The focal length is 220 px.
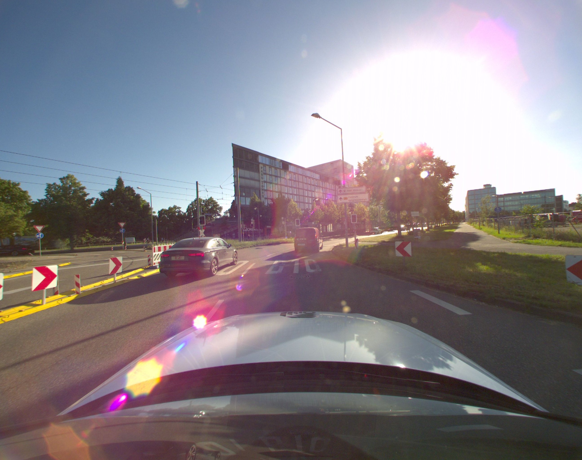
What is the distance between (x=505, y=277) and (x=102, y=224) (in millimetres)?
48027

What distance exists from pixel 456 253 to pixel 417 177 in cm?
1323

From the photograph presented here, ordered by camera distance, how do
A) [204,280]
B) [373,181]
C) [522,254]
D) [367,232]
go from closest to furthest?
[204,280] < [522,254] < [373,181] < [367,232]

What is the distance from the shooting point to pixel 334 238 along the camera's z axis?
3494 centimetres

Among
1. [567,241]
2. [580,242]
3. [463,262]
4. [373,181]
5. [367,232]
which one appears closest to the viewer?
[463,262]

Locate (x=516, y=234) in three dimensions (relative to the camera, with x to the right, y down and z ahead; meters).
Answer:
(21.27, 0.52, 20.96)

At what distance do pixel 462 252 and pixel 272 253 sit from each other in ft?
36.7

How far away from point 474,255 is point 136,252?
89.0 ft

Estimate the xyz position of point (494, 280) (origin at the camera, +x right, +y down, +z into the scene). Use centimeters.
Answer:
(474, 122, 518)

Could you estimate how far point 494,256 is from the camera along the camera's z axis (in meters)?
9.56

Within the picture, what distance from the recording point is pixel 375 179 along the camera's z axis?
2393 cm

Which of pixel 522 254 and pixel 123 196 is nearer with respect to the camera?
pixel 522 254

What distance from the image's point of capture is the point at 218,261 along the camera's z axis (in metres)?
8.36

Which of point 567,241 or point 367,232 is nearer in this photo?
point 567,241

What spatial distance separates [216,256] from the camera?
8158 millimetres

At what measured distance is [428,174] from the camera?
83.5 ft

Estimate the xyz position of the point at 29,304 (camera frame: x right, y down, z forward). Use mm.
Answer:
(-6309, 1765, 5165)

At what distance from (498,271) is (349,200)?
11598 mm

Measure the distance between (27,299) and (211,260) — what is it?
449cm

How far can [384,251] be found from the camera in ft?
42.9

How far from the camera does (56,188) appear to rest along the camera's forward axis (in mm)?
37284

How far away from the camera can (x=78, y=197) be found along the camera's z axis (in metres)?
38.2

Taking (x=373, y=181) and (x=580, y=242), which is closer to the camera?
(x=580, y=242)
